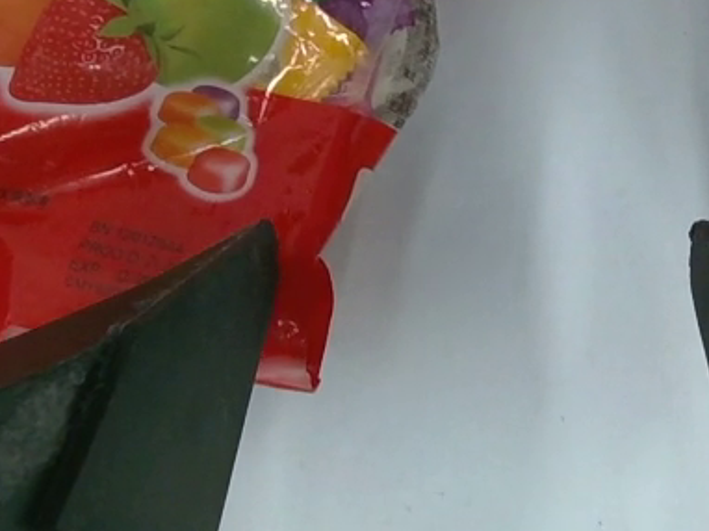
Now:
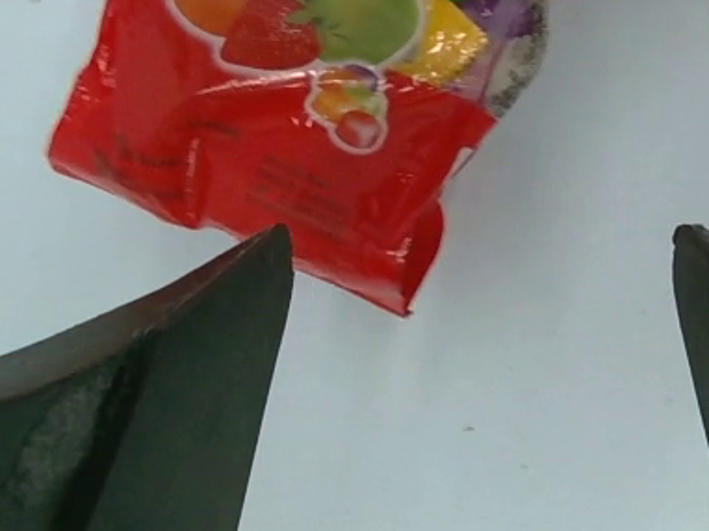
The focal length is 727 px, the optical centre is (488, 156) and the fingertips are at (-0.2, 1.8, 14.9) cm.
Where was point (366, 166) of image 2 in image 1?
[237, 214]
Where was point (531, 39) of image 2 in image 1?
[424, 31]
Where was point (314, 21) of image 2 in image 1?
[141, 31]
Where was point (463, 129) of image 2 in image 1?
[356, 146]
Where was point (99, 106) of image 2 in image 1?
out of view
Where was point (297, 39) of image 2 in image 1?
[122, 59]
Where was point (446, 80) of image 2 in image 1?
[326, 92]
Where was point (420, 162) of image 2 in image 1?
[308, 196]
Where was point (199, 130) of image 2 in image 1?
out of view
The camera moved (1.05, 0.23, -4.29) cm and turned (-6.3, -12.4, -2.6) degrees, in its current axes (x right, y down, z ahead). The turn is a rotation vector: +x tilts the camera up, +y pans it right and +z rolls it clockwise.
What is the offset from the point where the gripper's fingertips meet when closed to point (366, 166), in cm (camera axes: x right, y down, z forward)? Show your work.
In image 1: (237, 214)
Lens distortion: too large to triangulate
Estimated depth ≈ 20.4 cm
Right of the camera = (x - centre x) × depth / focal length = (366 - 488) × 20.4 / 727 = -3.4 cm
Down from the camera = (y - centre y) × depth / focal length = (166 - 156) × 20.4 / 727 = 0.3 cm
From the fingertips = (right, down, depth) - fingertips = (-3.4, 0.3, 20.4) - (-0.2, 1.8, 14.9) = (-3.2, -1.5, 5.5) cm
Between the fingers? no
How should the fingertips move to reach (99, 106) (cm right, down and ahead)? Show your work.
In image 1: out of view, so can't triangulate
Estimated depth ≈ 21.8 cm
Right of the camera = (x - centre x) × depth / focal length = (99 - 488) × 21.8 / 727 = -11.7 cm
Down from the camera = (y - centre y) × depth / focal length = (106 - 156) × 21.8 / 727 = -1.5 cm
From the fingertips = (right, down, depth) - fingertips = (-11.7, -1.5, 21.8) - (-0.2, 1.8, 14.9) = (-11.5, -3.3, 6.9) cm
Between the fingers? no
